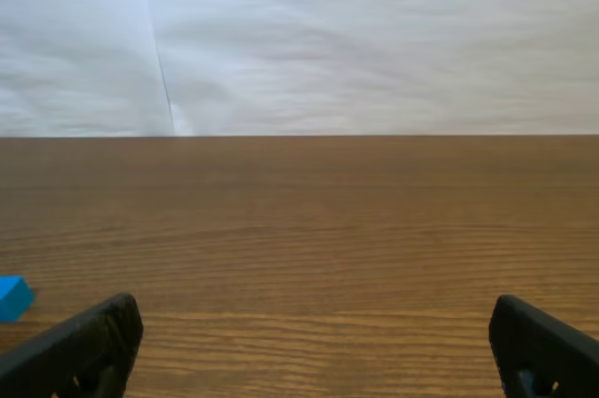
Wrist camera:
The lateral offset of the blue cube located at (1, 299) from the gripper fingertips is 25.7 cm left.
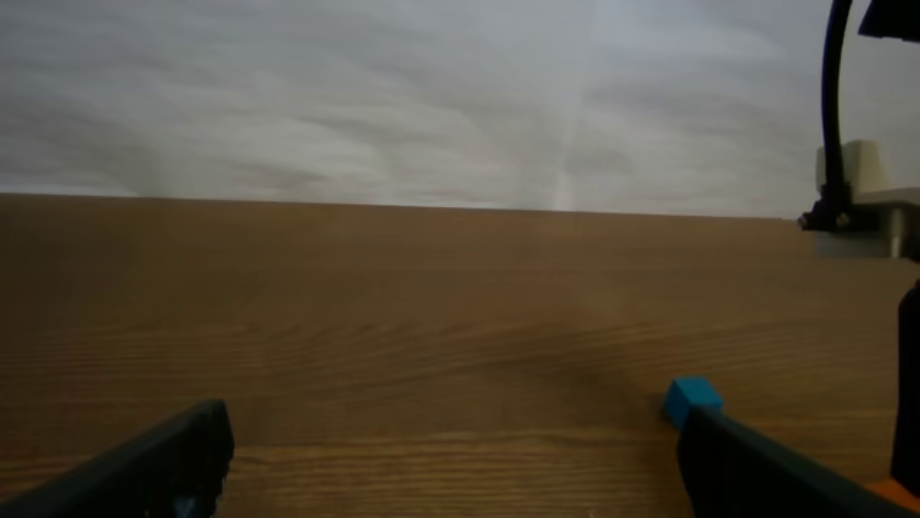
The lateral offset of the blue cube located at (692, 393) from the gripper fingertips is 16.1 cm right.
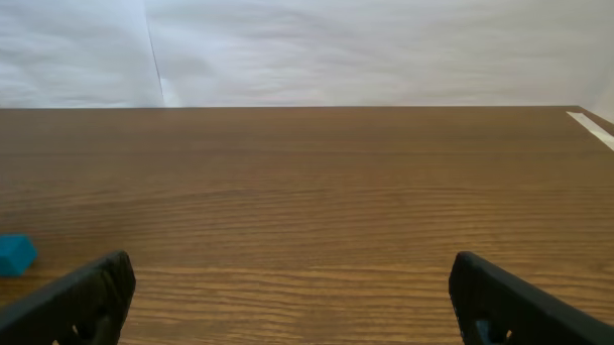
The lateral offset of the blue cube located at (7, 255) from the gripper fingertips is 25.7 cm left.
